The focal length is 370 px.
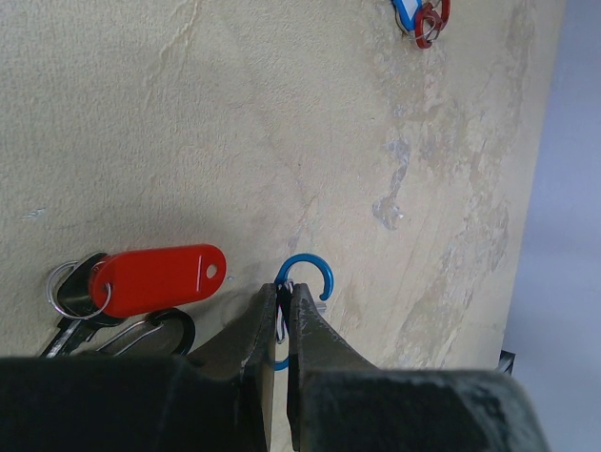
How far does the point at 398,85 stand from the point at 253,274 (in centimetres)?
13.9

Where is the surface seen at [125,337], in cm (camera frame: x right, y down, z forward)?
(-5.9, 3.7, 12.5)

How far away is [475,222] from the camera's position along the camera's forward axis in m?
0.349

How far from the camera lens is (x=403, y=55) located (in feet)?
0.701

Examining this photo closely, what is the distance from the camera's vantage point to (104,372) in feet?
0.106

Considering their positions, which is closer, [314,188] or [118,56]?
[118,56]

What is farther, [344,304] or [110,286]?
[344,304]

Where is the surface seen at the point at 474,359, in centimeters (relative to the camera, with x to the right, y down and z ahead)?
(20.7, 15.8, 43.3)

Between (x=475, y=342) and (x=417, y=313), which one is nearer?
(x=417, y=313)

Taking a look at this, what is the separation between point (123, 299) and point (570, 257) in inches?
21.75

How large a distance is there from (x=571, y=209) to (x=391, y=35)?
1.369ft

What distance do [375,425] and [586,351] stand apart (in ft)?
1.994

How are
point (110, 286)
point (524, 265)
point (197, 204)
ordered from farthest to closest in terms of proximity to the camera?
point (524, 265)
point (197, 204)
point (110, 286)

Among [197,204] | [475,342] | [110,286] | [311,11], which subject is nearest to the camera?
[110,286]

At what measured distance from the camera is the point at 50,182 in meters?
0.102

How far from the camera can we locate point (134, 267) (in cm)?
11.9

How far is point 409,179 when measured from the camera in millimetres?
243

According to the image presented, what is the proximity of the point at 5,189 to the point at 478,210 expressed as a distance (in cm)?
35.3

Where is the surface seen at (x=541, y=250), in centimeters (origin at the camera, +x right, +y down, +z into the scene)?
(33.3, 3.4, 50.2)

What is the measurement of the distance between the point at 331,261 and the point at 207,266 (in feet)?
0.259

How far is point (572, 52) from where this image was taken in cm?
45.7

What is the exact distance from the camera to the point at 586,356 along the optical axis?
1.583ft

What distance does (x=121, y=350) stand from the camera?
4.67 inches
